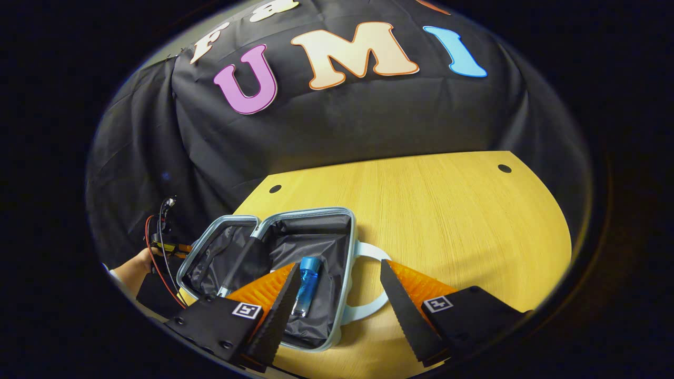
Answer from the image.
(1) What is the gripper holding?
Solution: The gripper doesn't appear to be holding anything.
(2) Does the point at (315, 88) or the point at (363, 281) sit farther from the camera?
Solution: point at (315, 88)
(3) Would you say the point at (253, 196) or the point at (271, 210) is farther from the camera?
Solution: point at (253, 196)
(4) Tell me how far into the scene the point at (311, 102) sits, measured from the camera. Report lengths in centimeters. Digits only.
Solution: 47.7
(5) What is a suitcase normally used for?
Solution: It is used for packing and carrying belongings.
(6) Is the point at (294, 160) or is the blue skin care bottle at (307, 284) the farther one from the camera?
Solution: point at (294, 160)
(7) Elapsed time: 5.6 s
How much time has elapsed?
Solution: 5.6 seconds
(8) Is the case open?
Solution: Yes, the case is open.
